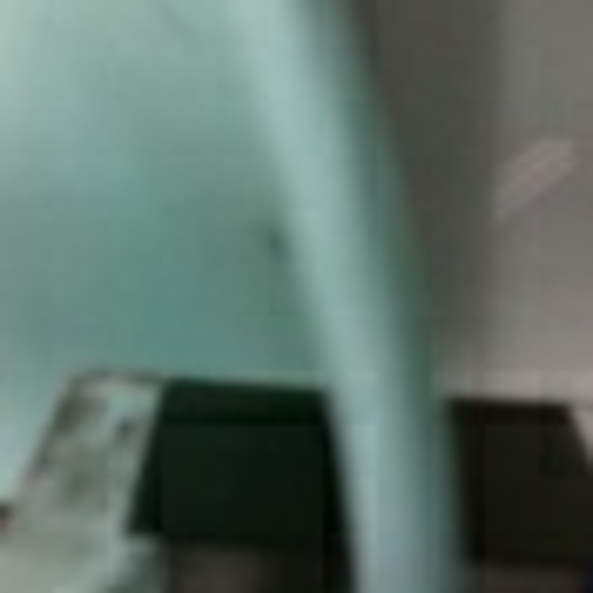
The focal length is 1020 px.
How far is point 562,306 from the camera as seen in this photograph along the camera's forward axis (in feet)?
0.648

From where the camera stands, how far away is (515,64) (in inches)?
7.12

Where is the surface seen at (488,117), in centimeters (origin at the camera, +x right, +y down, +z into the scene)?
(3.5, -3.3, 18.7)

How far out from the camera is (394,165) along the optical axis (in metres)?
0.197

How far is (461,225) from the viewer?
0.650ft

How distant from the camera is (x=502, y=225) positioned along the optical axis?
0.195 m

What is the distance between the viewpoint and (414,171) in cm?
19.7

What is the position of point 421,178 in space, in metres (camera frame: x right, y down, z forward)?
(0.024, -0.023, 0.197)

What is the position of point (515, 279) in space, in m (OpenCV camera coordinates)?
(0.043, -0.003, 0.199)

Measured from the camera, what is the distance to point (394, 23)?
0.608ft

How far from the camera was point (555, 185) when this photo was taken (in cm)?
18.8

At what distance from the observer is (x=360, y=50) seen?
19.0cm
